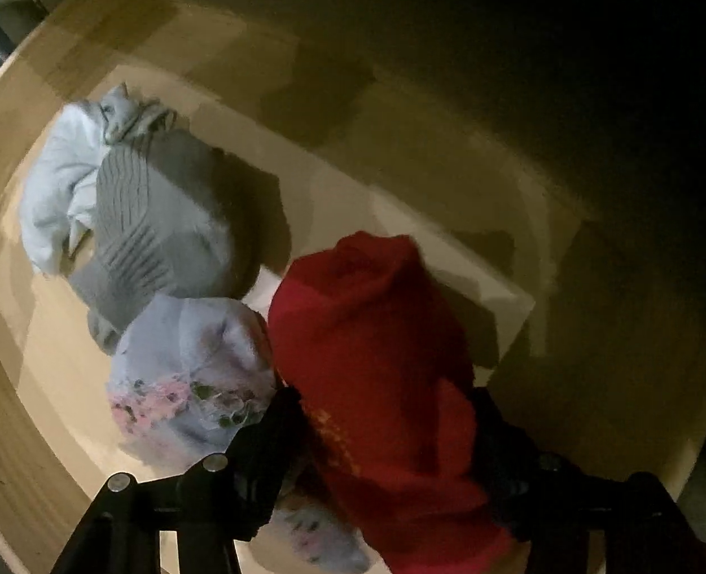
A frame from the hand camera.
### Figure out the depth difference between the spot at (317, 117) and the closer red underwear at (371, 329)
7 cm

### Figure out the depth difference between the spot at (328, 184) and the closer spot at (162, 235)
4 cm

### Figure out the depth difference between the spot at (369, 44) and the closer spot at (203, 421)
6 cm

